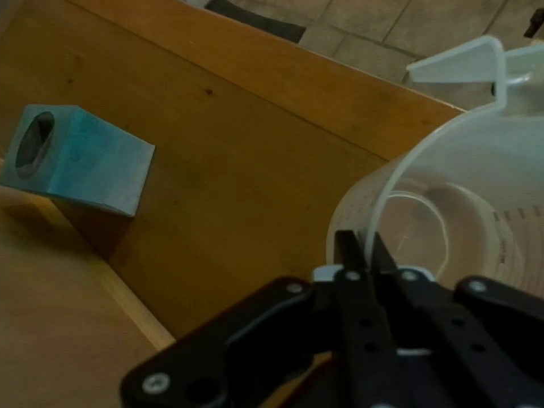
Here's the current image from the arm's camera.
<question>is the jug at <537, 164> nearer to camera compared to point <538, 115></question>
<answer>no</answer>
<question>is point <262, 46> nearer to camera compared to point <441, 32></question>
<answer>yes</answer>
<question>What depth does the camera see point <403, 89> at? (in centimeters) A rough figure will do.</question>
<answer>45 cm</answer>
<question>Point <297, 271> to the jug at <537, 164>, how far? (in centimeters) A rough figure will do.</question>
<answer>31 cm</answer>
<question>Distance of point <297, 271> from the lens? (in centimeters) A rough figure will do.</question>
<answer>46 cm</answer>
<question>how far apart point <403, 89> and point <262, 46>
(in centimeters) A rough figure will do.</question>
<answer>22 cm</answer>
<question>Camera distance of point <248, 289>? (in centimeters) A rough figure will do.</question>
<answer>49 cm</answer>
